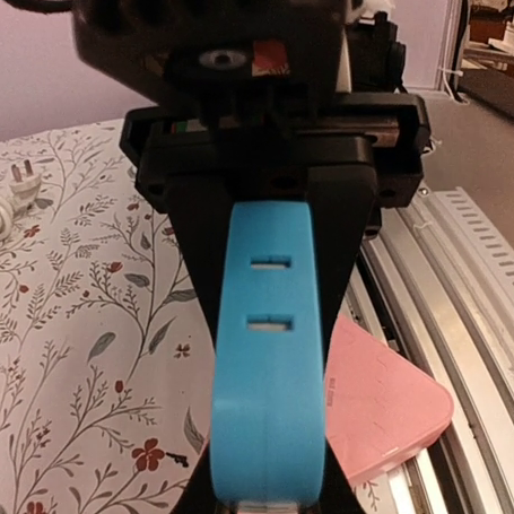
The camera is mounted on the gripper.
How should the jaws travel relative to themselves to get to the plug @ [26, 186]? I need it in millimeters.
237 mm to the left, then 0 mm up, then 259 mm forward

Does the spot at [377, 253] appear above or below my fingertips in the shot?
above

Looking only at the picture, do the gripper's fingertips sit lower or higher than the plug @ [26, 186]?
lower

